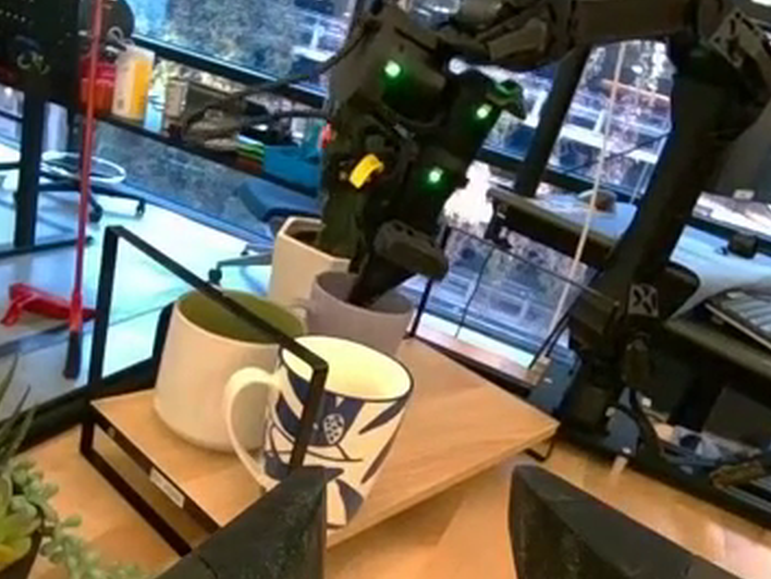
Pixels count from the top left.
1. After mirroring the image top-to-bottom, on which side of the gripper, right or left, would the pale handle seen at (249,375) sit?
left
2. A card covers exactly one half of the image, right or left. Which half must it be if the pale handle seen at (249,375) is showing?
right
